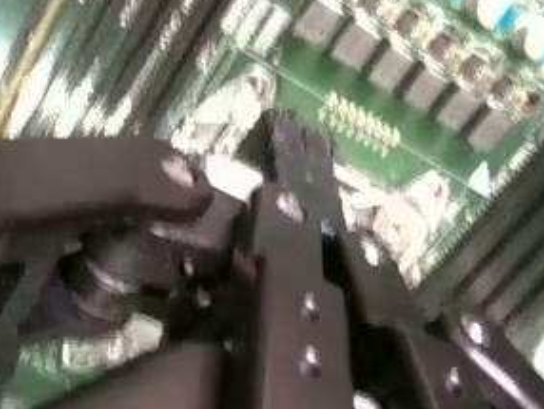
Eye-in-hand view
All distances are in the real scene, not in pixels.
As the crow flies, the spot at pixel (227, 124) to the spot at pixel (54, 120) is 4.1 centimetres.
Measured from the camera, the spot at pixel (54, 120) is 17.6 centimetres away.
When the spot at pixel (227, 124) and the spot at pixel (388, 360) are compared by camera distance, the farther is the spot at pixel (227, 124).
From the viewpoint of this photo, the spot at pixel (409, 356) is 9.9 centimetres away.
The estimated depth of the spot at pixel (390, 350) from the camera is 10.2 centimetres.
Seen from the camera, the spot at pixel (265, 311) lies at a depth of 9.1 centimetres.
